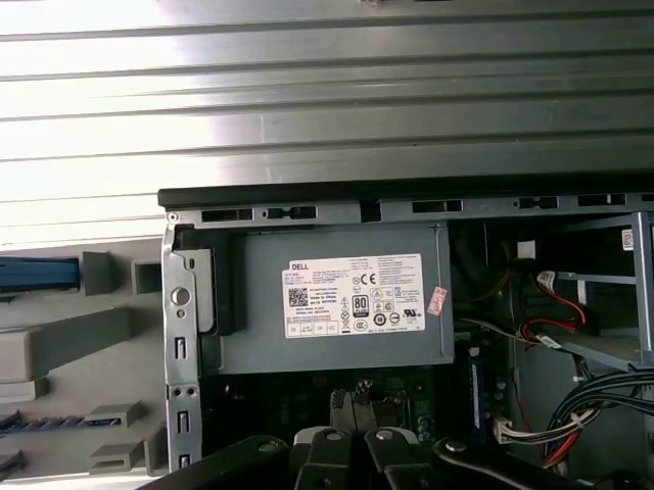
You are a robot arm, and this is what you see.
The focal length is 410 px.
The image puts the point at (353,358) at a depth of 221 millimeters.
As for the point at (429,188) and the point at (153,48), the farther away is the point at (153,48).
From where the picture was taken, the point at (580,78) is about 391 millimeters away.
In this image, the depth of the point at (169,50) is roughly 382 millimeters.
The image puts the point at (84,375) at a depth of 364 millimeters.
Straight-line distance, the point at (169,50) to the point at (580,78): 400 millimeters.
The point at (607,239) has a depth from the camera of 251 millimeters.
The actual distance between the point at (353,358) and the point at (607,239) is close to 178 millimeters.
